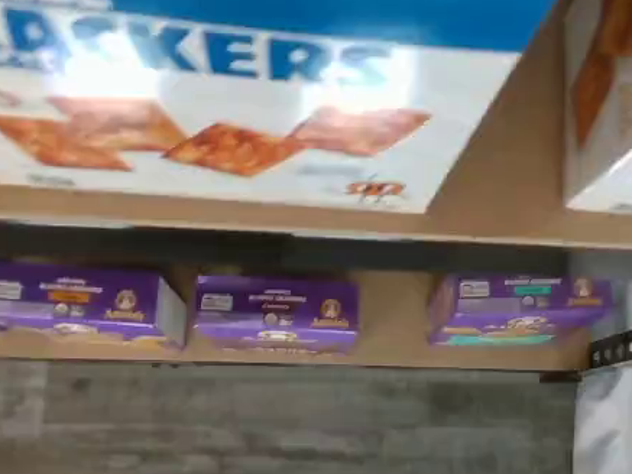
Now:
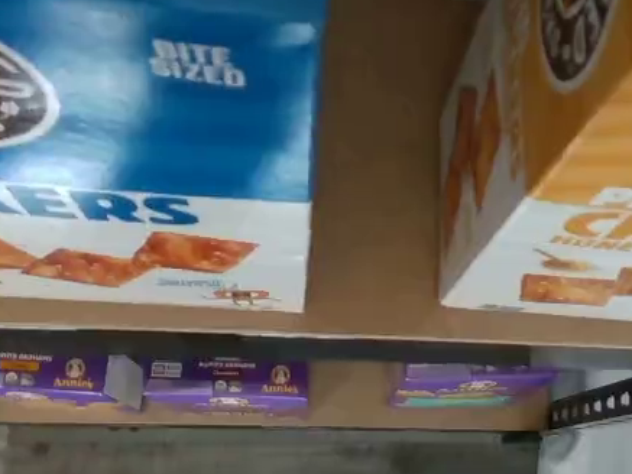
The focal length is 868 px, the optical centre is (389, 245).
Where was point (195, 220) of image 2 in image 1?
[383, 80]
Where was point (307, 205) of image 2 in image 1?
[514, 58]
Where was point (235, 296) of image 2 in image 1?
[366, 191]
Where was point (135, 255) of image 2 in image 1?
[292, 131]
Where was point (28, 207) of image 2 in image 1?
[213, 62]
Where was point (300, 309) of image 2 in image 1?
[421, 210]
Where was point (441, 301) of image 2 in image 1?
[568, 202]
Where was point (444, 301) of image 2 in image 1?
[572, 201]
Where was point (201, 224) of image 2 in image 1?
[388, 86]
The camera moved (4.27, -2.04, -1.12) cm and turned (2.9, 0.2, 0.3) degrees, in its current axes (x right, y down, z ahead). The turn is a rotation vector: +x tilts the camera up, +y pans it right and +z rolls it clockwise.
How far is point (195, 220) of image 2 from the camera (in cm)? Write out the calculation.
In image 1: (383, 80)
Lens distortion: small
With the camera's turn undone = (383, 80) rotated by (-2.9, -0.2, -0.3) degrees = (379, 125)
Parallax in x = 379 - 195 = 184 px
Pixels from centre = 379 - 389 = -10 px
Depth = (focal length · move right - pixels from centre · move ahead) / parallax = (868 · 4.27 - (-10) · (-1.12)) / 184 = (3706.36 - 11.2) / 184 = 3695.16 / 184 = 20.1 cm
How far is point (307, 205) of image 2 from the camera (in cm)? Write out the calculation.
In image 1: (514, 58)
Lens distortion: small
With the camera's turn undone = (514, 58) rotated by (-2.9, -0.2, -0.3) degrees = (509, 103)
Parallax in x = 509 - 307 = 202 px
Pixels from centre = 509 - 389 = 120 px
Depth = (focal length · move right - pixels from centre · move ahead) / parallax = (868 · 4.27 - 120 · (-1.12)) / 202 = (3706.36 - (-134.4)) / 202 = 3840.76 / 202 = 19.0 cm
